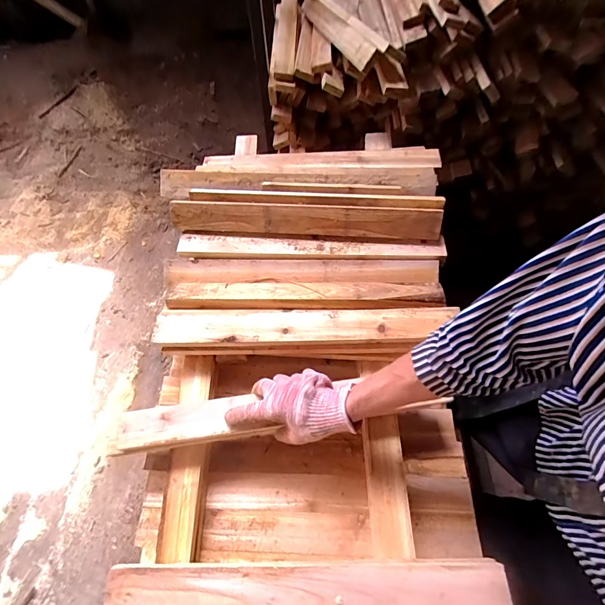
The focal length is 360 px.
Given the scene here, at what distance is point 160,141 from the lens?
81.34 inches

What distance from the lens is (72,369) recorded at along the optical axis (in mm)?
1325

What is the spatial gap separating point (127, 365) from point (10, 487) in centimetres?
48.2

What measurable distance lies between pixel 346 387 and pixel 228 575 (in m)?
0.274

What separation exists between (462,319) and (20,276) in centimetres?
183.8

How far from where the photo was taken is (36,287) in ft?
5.028

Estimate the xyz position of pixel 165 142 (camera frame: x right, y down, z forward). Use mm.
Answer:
(-782, -914, 2058)

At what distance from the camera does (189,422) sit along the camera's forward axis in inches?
21.06

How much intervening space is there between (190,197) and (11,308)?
4.157 ft

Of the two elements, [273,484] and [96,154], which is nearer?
[273,484]

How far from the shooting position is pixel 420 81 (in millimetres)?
937

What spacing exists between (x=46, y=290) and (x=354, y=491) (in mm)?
1554

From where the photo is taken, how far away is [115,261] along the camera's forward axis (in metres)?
1.576

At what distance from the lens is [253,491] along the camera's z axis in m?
0.563

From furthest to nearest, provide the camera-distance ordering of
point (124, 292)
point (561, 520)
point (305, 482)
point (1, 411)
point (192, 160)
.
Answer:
point (192, 160)
point (124, 292)
point (1, 411)
point (305, 482)
point (561, 520)

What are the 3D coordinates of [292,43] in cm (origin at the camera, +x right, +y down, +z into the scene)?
(-3.1, -80.5, 111.7)

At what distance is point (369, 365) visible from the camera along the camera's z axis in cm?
61.1

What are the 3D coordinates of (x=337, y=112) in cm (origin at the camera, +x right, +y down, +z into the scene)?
(10.5, -56.7, 107.5)

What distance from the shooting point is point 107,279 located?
5.042 feet

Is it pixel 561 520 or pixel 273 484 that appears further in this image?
pixel 273 484

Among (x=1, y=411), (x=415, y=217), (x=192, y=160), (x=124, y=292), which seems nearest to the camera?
(x=415, y=217)

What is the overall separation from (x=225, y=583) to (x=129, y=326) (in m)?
1.167

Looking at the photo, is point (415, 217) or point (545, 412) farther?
point (415, 217)
